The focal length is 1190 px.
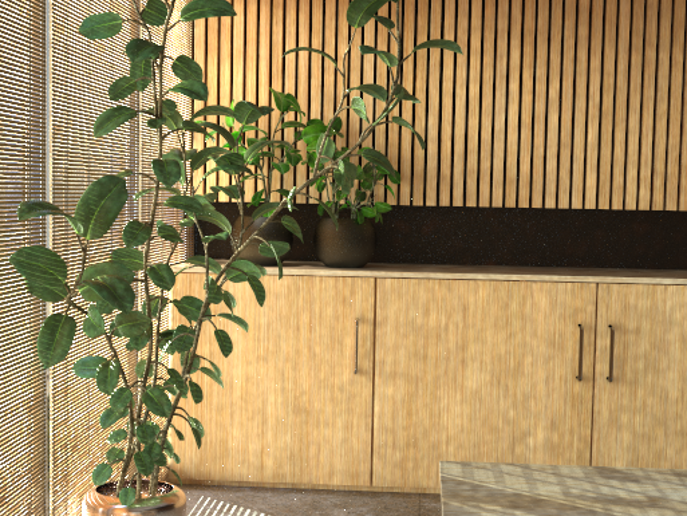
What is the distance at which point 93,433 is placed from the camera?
17.2 ft

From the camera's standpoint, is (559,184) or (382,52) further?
(559,184)

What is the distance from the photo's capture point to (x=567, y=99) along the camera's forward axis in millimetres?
7185

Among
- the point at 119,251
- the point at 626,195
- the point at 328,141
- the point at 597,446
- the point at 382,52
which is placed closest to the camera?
the point at 382,52

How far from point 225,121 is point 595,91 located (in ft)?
7.29

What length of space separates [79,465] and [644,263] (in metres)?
3.91

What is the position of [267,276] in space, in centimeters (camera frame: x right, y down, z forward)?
(-43, 11, 675)

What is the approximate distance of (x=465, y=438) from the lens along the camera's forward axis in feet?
22.1

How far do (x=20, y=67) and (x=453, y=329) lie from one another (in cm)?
323

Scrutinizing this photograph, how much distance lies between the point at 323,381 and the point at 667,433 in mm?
1954

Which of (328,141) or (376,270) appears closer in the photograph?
(328,141)

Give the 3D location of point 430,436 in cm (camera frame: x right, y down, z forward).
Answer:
(50, 101, 674)

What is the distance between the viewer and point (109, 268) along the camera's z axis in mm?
4192

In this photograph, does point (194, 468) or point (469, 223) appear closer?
point (194, 468)

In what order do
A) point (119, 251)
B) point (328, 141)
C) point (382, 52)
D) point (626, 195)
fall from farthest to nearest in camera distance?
point (626, 195)
point (119, 251)
point (328, 141)
point (382, 52)

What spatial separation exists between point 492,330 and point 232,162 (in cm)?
213

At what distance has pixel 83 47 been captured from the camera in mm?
4984

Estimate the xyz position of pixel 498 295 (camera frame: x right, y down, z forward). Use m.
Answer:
(0.87, 0.21, 6.67)

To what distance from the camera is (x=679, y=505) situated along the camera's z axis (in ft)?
9.94

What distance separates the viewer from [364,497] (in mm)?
6652

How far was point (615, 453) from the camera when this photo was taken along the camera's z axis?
263 inches

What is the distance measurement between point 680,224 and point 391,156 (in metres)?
1.84

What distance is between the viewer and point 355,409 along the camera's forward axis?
676 centimetres
